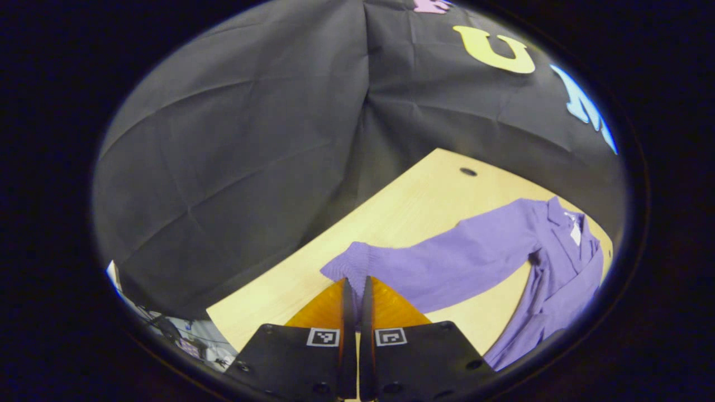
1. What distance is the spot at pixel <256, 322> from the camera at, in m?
0.136 m
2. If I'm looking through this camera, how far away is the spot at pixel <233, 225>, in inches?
22.8 in
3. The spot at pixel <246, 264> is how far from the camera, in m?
0.672 m
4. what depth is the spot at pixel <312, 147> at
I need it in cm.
73.9 cm
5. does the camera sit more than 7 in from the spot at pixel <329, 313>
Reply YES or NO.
NO
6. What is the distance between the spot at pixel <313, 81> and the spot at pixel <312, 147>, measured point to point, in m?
0.349 m
